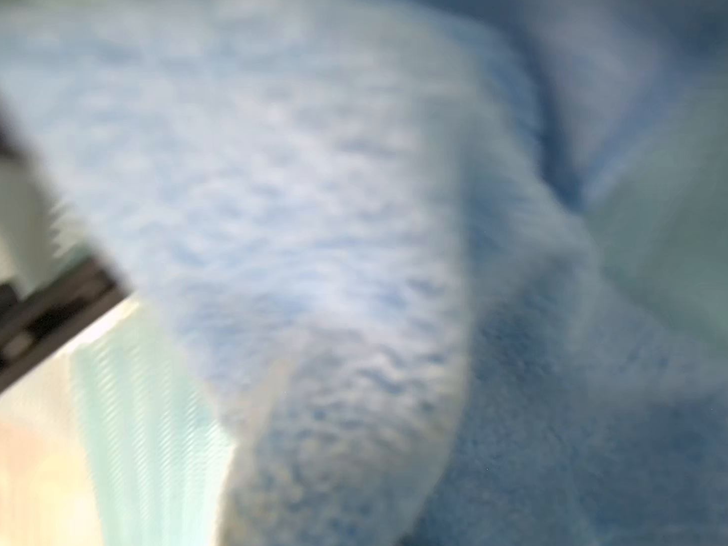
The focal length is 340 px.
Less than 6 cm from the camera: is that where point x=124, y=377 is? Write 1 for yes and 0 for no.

0

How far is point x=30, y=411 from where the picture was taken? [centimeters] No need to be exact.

around 13 cm

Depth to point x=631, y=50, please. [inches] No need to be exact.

around 3 in

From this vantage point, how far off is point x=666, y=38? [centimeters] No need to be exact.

around 7 cm

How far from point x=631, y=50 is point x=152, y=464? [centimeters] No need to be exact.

around 18 cm

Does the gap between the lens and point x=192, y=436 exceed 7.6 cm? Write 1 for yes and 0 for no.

1

